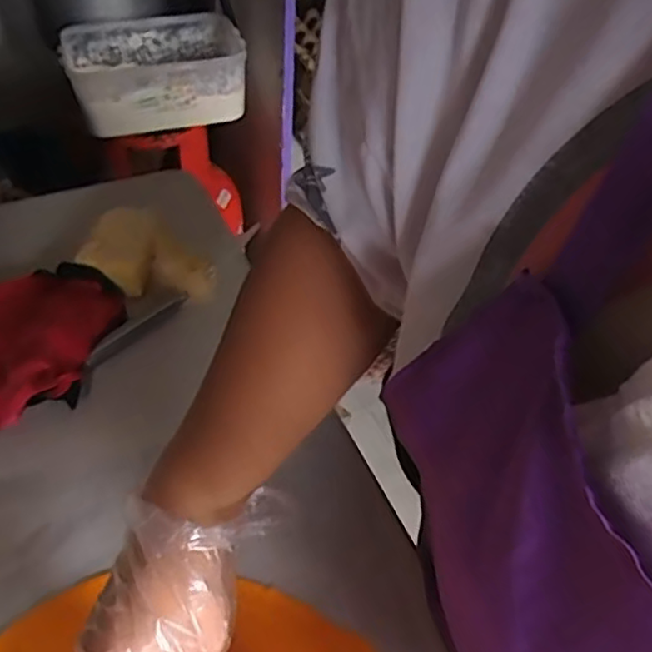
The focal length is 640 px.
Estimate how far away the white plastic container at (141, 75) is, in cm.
115.2
